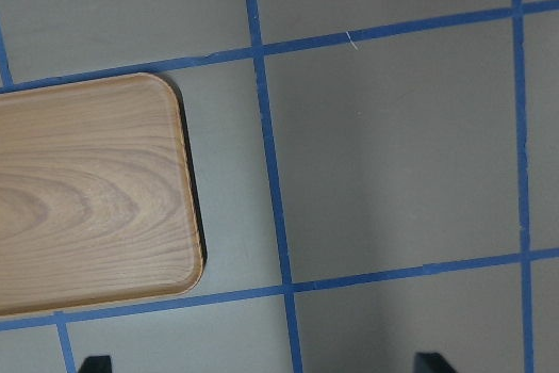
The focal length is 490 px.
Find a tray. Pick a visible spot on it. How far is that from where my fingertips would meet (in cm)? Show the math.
Where the fingertips would meet: at (259, 366), depth ≈ 16.0 cm
Tray: at (42, 198), depth ≈ 49.6 cm
Forward = object depth − fingertip depth = 49.6 − 16.0 = 33.6 cm
Right of the fingertips ≈ -19.2 cm
Down from the fingertips ≈ -4.8 cm
Distance = √(forward² + right² + down²) = √(33.6² + (-19.2)² + (-4.8)²) = 39.0 cm
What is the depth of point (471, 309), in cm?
51.1
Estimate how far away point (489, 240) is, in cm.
49.7
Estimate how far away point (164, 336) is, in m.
0.52
